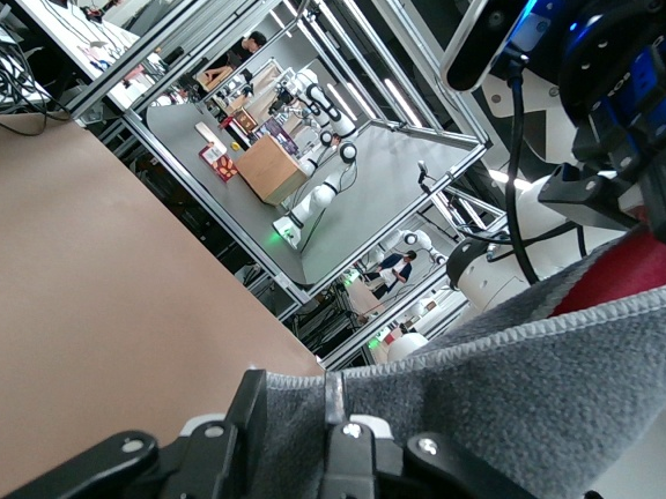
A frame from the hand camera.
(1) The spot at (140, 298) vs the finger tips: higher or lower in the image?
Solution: Higher
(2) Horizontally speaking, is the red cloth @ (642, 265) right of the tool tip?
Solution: Yes
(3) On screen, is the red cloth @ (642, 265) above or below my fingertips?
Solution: Above
